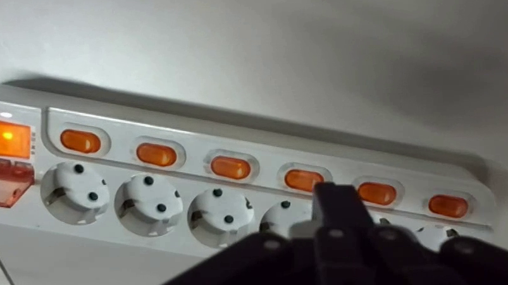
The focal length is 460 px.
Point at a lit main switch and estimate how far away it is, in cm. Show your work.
Pixel: (10, 139)
Edge pixels: (8, 157), (12, 122)
Size in pixels = √((12 - 8)² + (157 - 122)²) = 35 px
Actual size ≈ 2.1 cm
Distance from the camera = focal length · actual size / size in pixels = 460 · 2.1 / 35 = 27.6 cm
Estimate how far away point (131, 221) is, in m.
0.279
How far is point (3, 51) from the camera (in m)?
0.277
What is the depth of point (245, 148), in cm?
25.8
